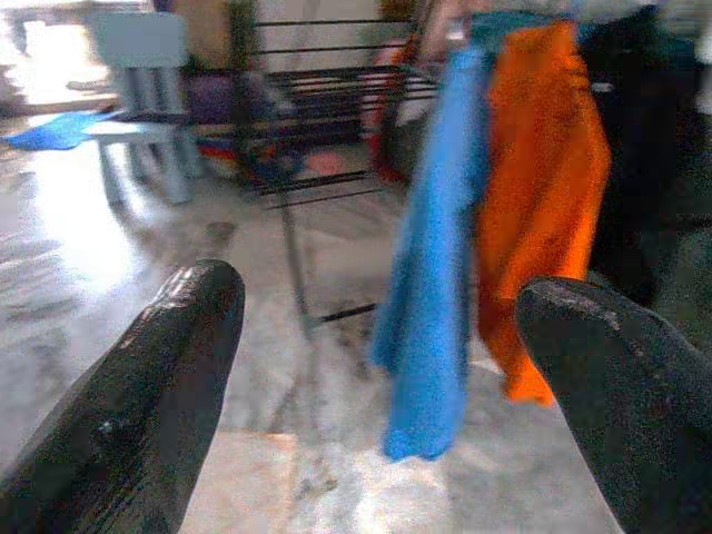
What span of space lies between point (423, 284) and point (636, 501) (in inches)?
20.73

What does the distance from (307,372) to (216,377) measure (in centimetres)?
103.1

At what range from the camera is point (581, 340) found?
0.079 metres

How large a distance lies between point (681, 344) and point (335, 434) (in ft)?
3.135

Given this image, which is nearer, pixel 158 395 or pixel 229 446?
pixel 158 395

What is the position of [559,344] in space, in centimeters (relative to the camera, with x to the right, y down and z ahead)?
(3.8, 1.5, 8.7)

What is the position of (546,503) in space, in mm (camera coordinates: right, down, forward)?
(354, 453, 860)

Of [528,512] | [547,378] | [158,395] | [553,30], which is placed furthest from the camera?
[528,512]

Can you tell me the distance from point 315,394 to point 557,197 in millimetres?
683

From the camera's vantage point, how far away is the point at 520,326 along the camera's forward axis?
10.3 centimetres

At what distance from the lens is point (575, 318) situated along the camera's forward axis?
8.0cm

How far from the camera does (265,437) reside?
0.939 m

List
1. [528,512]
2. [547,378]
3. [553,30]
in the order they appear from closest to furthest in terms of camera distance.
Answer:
[547,378] < [553,30] < [528,512]

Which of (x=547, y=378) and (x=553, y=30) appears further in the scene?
(x=553, y=30)

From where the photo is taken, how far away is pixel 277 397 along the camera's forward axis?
1.019m

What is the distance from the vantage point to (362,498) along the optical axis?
84.9cm

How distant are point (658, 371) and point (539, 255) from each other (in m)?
0.600

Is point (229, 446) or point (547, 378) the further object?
point (229, 446)

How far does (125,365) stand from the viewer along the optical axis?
0.063 meters

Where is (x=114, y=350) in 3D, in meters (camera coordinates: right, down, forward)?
(-0.037, 0.013, 0.068)

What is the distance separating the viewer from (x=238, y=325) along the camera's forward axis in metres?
0.101

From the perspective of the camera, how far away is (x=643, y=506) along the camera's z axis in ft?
0.217

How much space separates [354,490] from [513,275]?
1.694ft
